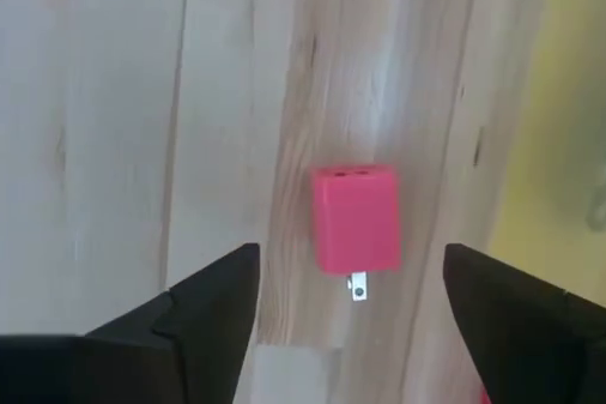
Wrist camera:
Question: Could you estimate how far the pink charger is from the camera? Use a full sentence.
Answer: The distance from the camera to the pink charger is 14.9 centimeters.

